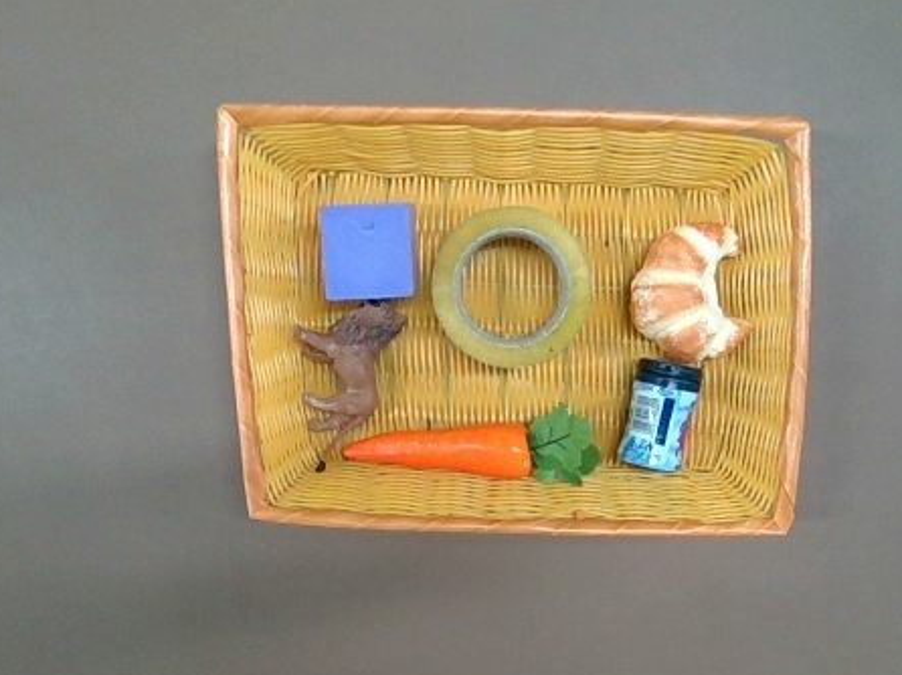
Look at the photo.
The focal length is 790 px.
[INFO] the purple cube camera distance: 522 mm
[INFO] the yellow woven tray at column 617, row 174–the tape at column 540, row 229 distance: 76 mm
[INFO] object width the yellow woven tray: 390 mm
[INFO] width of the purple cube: 60 mm
